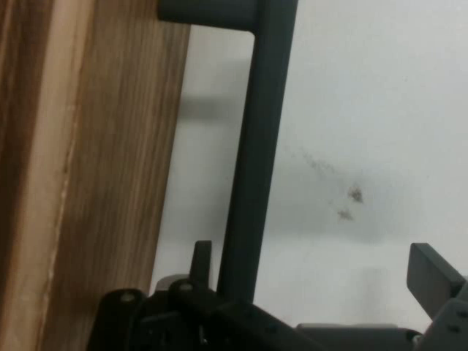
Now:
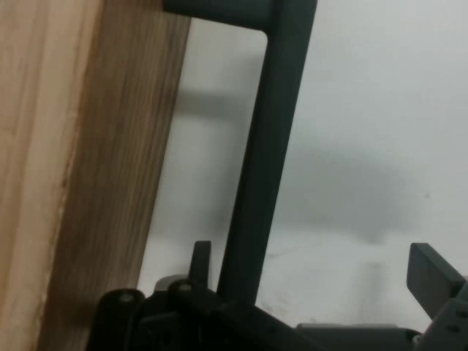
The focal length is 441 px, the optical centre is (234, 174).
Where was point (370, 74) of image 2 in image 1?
out of view
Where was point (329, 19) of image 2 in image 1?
out of view
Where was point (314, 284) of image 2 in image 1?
out of view
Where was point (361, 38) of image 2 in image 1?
out of view
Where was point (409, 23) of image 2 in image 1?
out of view
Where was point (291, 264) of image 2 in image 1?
out of view
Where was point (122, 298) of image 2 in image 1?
on the gripper
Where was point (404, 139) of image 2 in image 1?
out of view
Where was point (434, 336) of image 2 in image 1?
on the gripper
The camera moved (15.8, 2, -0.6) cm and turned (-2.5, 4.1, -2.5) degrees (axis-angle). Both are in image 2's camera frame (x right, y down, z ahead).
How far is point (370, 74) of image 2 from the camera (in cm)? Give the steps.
In image 1: out of view, so can't triangulate
Estimated depth ≈ 23.4 cm
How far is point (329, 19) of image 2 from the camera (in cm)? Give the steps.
In image 1: out of view, so can't triangulate
Estimated depth ≈ 23.5 cm
